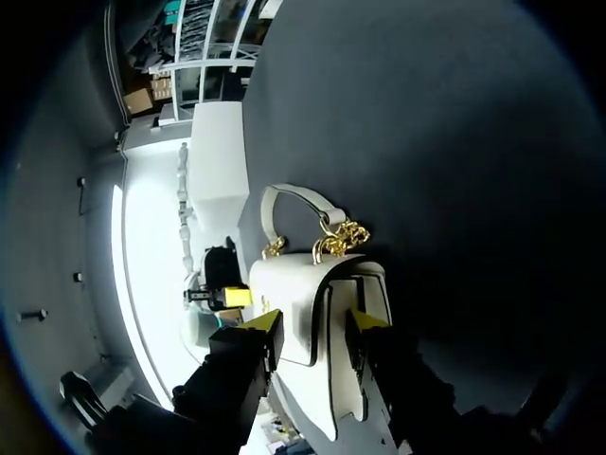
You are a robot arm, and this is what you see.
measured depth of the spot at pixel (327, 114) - 6 inches
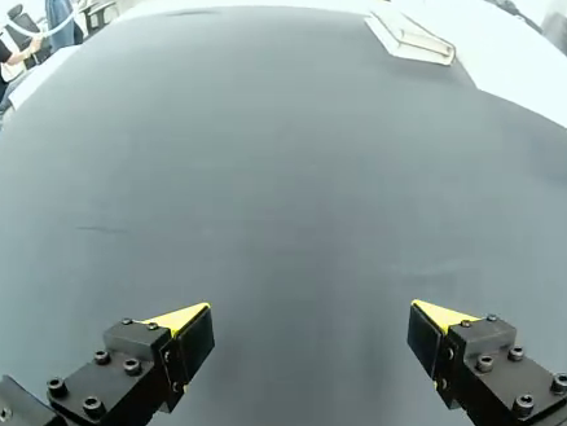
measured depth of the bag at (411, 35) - 15 inches
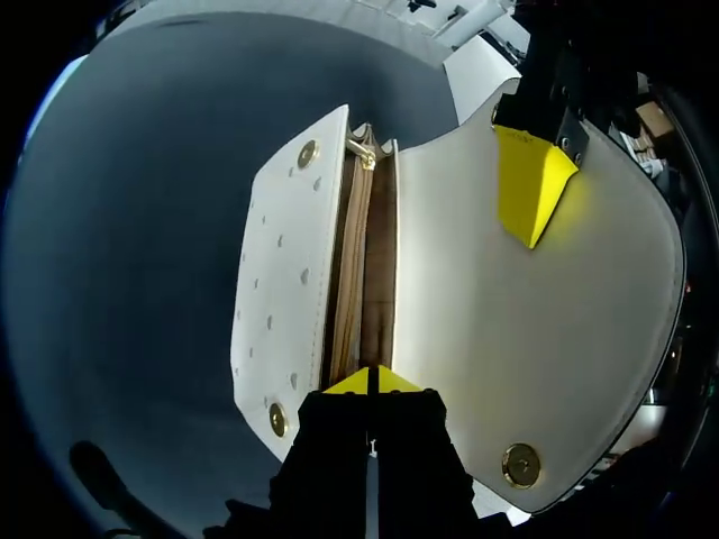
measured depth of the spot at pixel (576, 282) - 2 inches
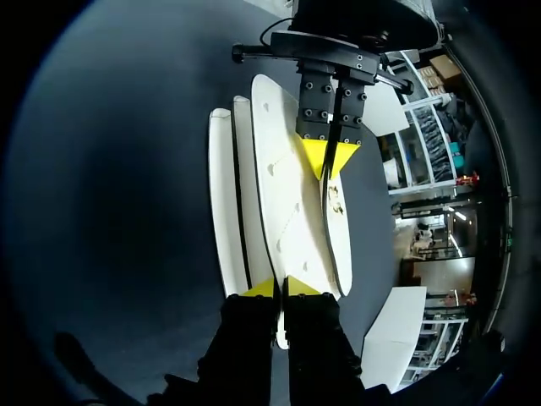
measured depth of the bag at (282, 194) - 5 inches
